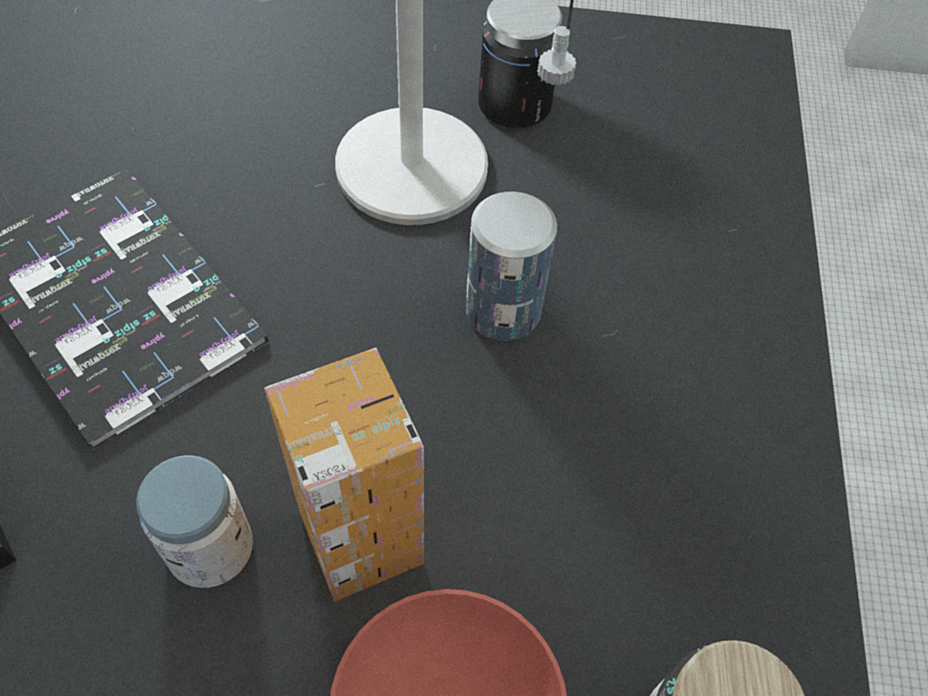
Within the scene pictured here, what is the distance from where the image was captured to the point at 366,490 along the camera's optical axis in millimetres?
537

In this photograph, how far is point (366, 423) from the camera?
528 mm

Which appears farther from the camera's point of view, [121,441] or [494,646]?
[121,441]

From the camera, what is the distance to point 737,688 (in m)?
0.52

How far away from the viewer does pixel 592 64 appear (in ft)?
3.25

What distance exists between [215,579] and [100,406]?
0.18 metres

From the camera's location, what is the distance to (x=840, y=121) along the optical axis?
2.30m

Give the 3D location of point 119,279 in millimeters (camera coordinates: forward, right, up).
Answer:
(801, -298, 59)

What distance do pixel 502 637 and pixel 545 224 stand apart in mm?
304

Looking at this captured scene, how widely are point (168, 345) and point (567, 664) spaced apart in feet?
1.33

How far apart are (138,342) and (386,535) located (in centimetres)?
30.0

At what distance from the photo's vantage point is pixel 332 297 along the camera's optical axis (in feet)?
2.67

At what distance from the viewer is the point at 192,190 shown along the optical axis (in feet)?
2.87

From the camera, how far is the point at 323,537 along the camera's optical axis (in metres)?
0.56

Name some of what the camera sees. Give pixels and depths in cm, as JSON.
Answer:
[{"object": "jar", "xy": [516, 61], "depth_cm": 85.6}, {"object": "box", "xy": [353, 470], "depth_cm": 51.2}]

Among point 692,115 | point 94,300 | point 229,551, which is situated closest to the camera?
point 229,551

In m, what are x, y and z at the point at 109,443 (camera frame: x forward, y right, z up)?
(0.730, -0.279, -0.075)

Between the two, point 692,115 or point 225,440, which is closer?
point 225,440
